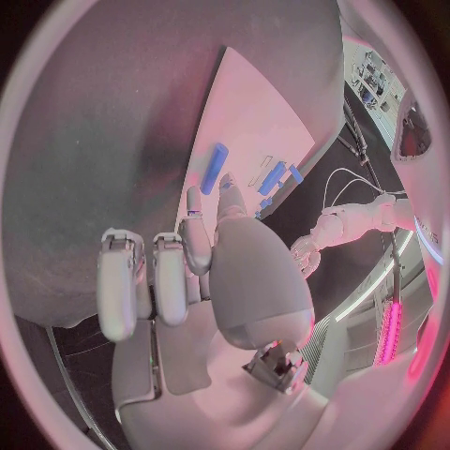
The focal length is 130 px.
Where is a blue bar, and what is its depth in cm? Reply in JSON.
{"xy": [213, 169], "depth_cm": 12.1}
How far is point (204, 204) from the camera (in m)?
0.196
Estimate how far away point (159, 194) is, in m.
0.125
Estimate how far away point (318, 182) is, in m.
0.634
